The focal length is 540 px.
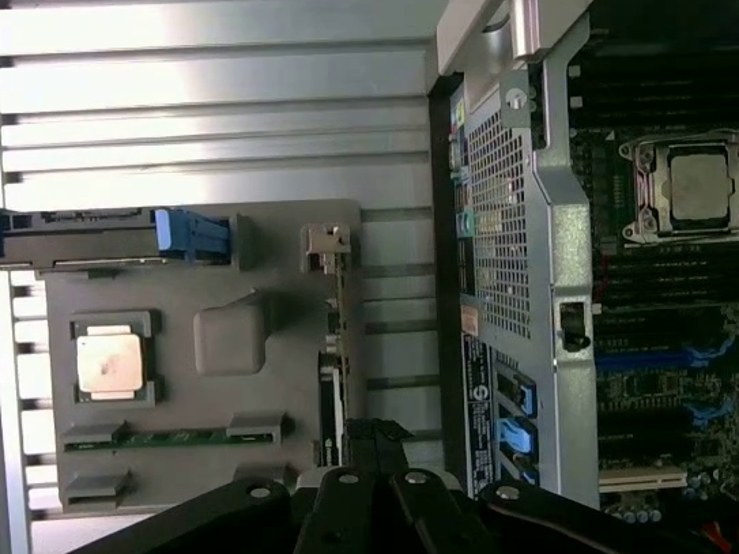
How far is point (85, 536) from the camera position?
1.230 ft

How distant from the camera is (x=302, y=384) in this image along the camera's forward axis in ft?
1.23

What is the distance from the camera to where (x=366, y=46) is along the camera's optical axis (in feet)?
1.23

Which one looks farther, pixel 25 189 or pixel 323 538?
pixel 25 189

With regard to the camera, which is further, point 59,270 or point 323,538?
point 59,270

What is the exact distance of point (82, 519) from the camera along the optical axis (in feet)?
1.23

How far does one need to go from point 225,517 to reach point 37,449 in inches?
14.19

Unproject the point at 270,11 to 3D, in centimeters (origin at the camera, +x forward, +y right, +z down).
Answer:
(36.9, -7.0, -18.6)

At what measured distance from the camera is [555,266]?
0.21 meters

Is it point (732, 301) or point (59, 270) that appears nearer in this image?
point (59, 270)

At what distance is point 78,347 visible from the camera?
1.135ft

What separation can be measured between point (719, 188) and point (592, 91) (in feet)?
0.36

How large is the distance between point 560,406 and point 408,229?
7.53 inches

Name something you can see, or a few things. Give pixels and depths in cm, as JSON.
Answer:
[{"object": "thin dark strip", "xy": [332, 396], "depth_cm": 30.0}]

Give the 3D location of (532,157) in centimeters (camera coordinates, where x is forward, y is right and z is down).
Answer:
(22.9, 6.9, -5.1)

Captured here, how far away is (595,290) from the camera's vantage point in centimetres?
36.9

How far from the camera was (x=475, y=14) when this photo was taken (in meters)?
0.24

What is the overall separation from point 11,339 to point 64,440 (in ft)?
0.29
